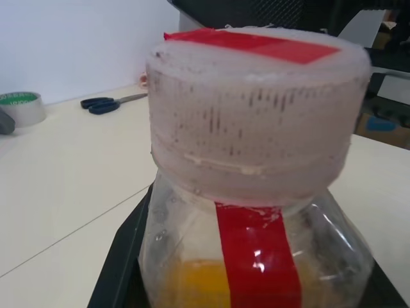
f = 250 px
From the lens, point (129,222) is about 7.2 centimeters away.
From point (295,132) to point (246,99) it is 1.7 centimeters.
Seen from the camera, point (122,105) lies at a depth of 61.8 centimeters.
The distance from the camera to point (295,132) is 7.0 centimeters.
